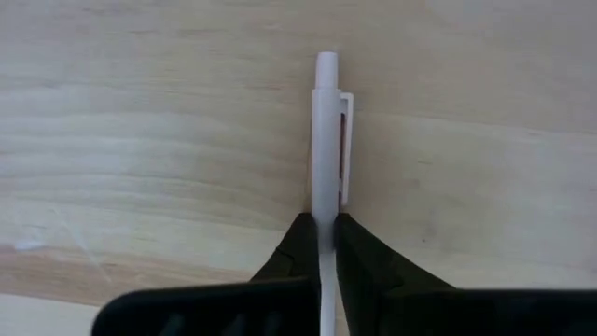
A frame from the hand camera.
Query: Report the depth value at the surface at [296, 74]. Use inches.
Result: 3.7 inches
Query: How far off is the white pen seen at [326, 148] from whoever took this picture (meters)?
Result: 0.096 meters
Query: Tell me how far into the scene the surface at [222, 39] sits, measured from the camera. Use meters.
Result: 0.092 meters
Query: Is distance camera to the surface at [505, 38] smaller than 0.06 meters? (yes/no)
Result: no
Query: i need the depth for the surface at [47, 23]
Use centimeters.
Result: 9.5 centimeters
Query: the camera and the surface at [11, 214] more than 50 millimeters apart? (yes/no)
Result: yes
